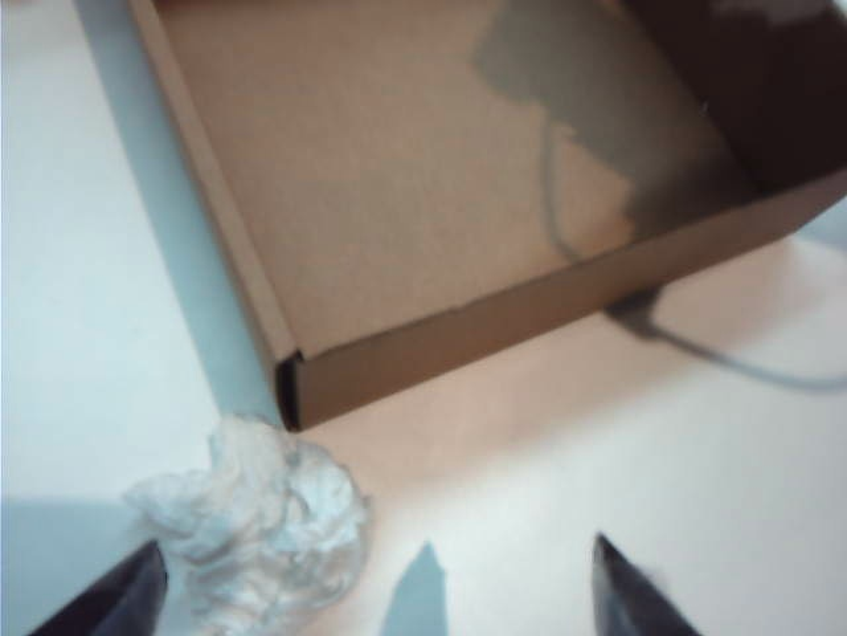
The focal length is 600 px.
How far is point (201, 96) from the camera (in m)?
0.205
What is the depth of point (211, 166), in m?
0.127
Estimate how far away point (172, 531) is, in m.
0.147
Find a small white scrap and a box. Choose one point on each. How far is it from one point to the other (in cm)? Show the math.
Small white scrap: at (266, 526), depth ≈ 13.9 cm
Box: at (437, 179), depth ≈ 21.0 cm
Offset across the image ≈ 10.5 cm
Depth offset = 21.0 − 13.9 = 7.1 cm
Distance = √(offset across the image² + depth offset²) = √(10.5² + 7.1²) = 12.7 cm
